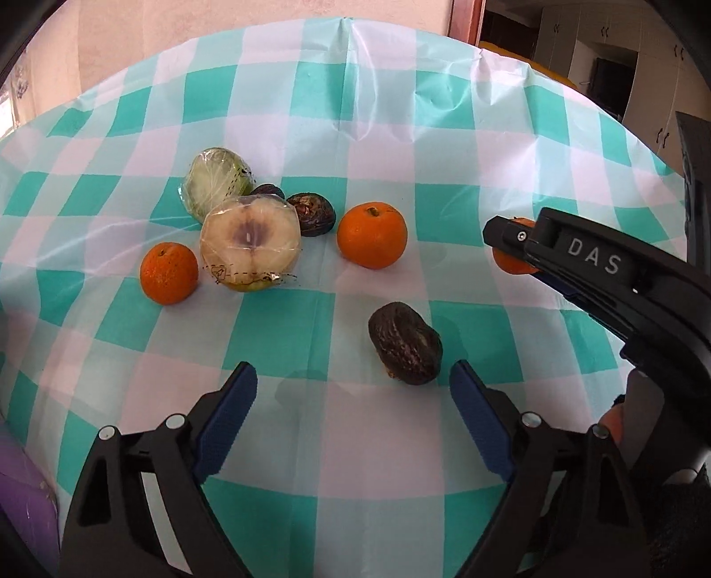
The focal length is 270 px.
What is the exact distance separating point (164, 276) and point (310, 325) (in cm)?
9.3

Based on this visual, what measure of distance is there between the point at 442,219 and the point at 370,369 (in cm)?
13.9

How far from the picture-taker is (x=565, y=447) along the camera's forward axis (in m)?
0.054

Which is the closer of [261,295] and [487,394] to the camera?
[487,394]

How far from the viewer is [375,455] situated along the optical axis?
0.351 ft

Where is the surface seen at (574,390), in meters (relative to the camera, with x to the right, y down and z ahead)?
(0.143, 0.063, 0.127)

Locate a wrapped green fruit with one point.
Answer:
(217,182)

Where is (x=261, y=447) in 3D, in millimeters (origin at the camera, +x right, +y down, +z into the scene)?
(-42, 70, 105)

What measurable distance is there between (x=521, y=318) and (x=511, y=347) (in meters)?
0.028

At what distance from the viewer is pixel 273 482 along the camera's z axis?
95 mm

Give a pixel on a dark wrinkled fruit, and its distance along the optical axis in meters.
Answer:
(405,343), 0.118 meters

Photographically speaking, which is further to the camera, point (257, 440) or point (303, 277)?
point (303, 277)

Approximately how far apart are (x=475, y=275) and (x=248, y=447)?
0.176m

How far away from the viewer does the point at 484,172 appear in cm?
19.9

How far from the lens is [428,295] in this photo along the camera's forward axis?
0.168m

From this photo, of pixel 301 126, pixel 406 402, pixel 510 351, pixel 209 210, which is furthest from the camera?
pixel 301 126

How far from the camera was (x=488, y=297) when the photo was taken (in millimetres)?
171

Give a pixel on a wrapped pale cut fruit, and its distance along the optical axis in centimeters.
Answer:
[250,243], 14.6 centimeters

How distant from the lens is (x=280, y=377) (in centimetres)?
12.8

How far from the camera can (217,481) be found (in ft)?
0.298
